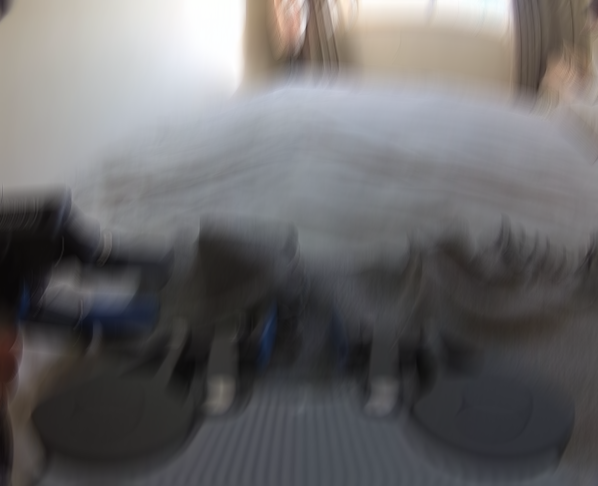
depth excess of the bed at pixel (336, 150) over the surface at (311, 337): 9.7 inches.
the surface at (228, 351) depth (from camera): 3.0 inches.
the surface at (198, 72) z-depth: 59.6 inches.
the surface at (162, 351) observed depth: 3.0 inches.
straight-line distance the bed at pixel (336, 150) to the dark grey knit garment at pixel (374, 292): 11.0 inches.
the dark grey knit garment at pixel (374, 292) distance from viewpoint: 7.4 inches.
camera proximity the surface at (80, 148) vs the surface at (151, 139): The surface at (151, 139).
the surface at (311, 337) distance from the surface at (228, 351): 3.4 inches.
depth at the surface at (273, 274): 6.8 inches.
